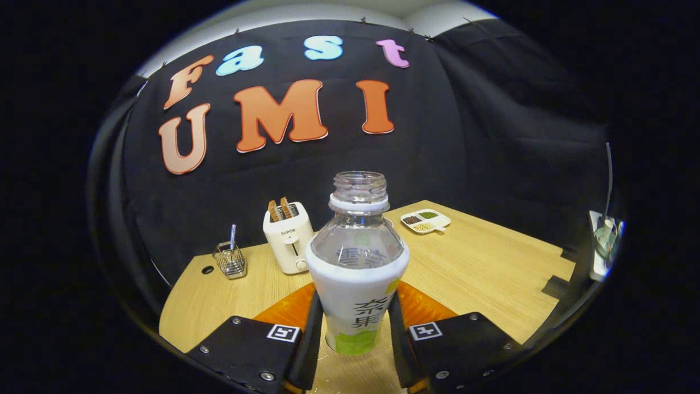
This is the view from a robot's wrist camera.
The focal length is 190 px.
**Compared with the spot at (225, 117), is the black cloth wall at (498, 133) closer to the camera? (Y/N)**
N

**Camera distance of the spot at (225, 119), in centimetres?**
52.7

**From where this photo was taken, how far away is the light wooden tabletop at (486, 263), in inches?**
12.9

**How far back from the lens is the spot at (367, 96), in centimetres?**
71.3

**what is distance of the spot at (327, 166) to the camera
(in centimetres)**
71.0

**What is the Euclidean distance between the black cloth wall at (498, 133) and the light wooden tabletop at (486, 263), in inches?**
33.8

